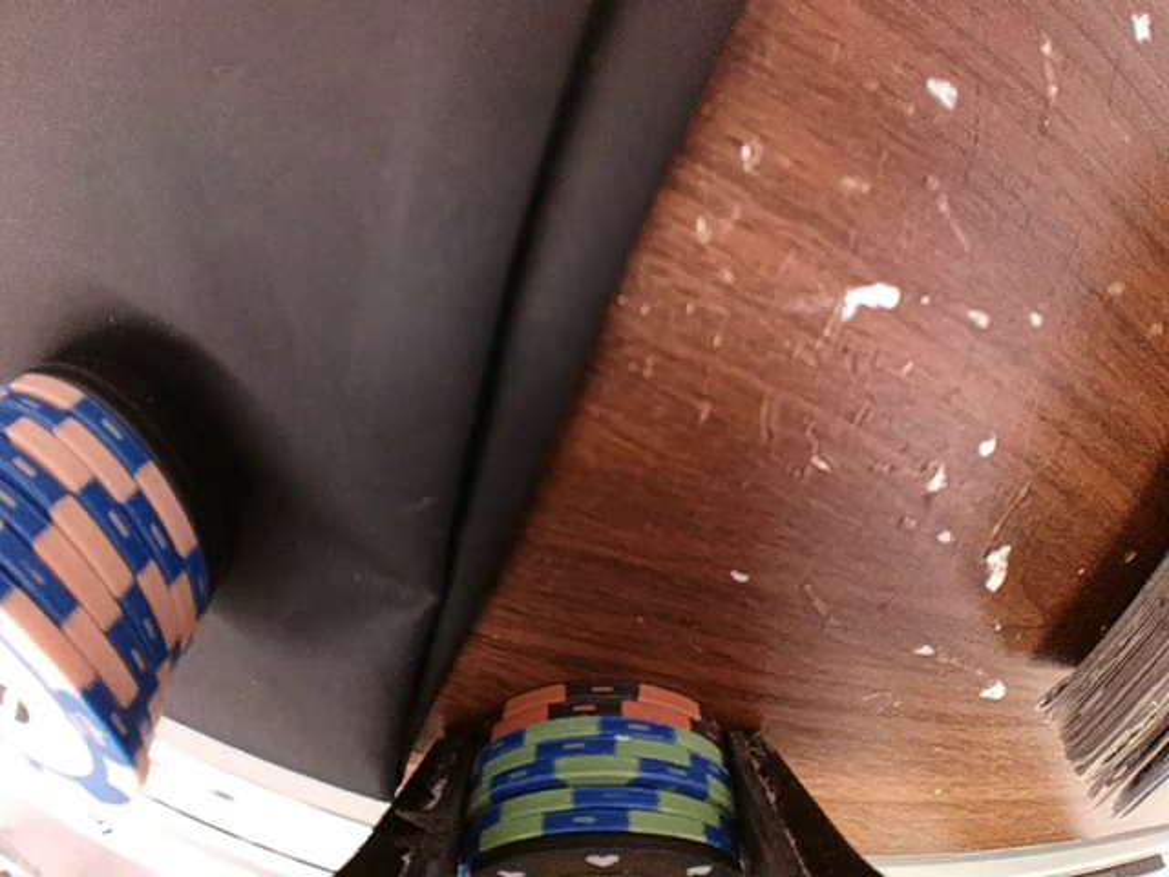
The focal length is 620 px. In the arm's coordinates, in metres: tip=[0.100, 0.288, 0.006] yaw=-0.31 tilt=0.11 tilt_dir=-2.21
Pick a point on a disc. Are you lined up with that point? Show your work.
Disc: at (574, 854)
Spot straight below the gripper: (603, 767)
Gap right in the image ≈ -0.002 m
Gap up in the image ≈ 0.020 m (measured parallel to the ground, though from here the point appears below the landing spot)
Image right, in the arm's axes = (cos(yaw), sin(yaw)) = (cos(-0.31), sin(-0.31)) = (0.952, -0.305)
Image up, in the arm's axes = (-sin(yaw), cos(yaw)) = (0.305, 0.952)
Move = gap right * image right + gap up * image up = -0.002 * (0.952, -0.305) + 0.020 * (0.305, 0.952) = (0.004, 0.020) m
Target = tip + move = (0.100, 0.288) + (0.004, 0.020) = (0.104, 0.308) m
Distance to move = sqrt(0.004^2 + 0.020^2) = 0.02040 m
Lined up (within 0.02 m)? 0.02040 >= 0.02, so no
